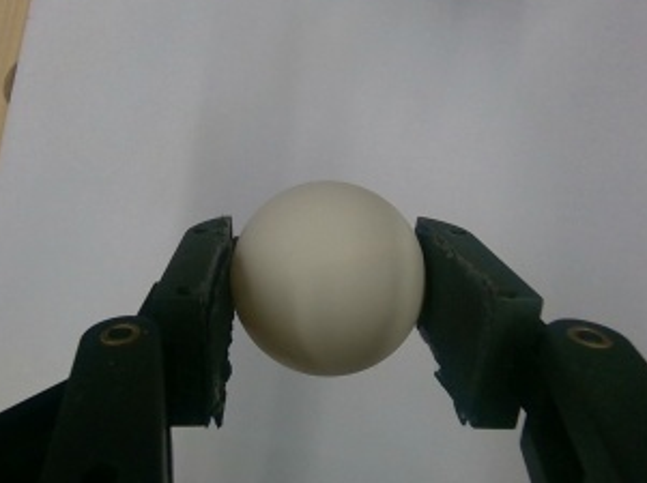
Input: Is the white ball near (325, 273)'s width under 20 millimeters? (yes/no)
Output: No.
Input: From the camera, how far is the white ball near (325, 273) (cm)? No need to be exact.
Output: I'd say 8 centimeters.
